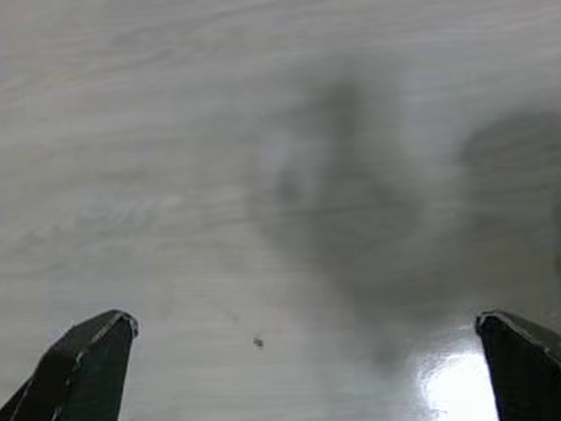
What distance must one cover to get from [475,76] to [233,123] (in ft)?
0.65

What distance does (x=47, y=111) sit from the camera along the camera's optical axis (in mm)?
564

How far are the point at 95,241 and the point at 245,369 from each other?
0.602ft

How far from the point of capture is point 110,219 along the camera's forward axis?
54.4cm

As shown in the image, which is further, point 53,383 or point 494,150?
point 494,150

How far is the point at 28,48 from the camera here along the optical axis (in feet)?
1.88

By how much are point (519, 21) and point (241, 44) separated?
0.22 m

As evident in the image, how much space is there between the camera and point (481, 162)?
460mm

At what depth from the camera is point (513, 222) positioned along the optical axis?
1.500ft

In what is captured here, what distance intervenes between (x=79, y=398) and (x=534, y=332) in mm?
72

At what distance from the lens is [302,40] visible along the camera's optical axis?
0.50 m

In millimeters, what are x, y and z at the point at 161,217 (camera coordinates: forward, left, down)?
(530, 107, 7)

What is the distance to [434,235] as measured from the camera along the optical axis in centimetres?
47.2

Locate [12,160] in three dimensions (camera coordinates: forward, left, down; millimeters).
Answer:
(572, 261, -48)

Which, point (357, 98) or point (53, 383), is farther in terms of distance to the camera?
point (357, 98)

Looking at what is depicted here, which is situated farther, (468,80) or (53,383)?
(468,80)

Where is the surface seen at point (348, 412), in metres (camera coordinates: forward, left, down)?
(0.487, -0.056, 0.168)

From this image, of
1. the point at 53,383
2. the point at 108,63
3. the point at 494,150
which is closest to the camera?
the point at 53,383

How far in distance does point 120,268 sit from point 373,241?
23.2 cm

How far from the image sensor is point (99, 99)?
550mm

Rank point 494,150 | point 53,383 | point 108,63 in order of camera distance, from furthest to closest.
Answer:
point 108,63, point 494,150, point 53,383

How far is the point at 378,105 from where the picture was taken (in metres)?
0.48

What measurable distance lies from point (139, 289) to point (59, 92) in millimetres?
202
